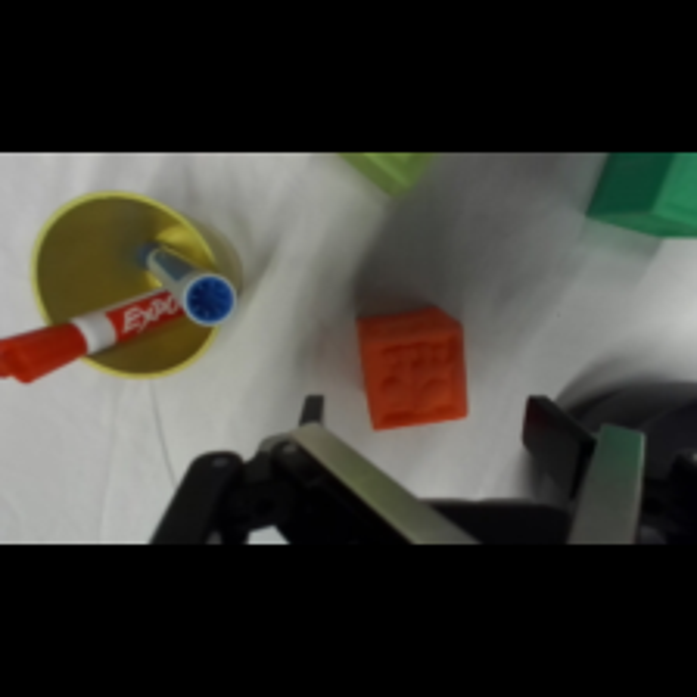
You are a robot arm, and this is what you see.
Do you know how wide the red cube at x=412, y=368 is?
I'd estimate 5.5 cm.

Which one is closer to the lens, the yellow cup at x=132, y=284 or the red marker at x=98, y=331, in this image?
The red marker, by the look of it.

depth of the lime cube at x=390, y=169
It's roughly 17.8 cm from the lens.

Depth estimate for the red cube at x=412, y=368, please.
I'd say 21.0 cm.

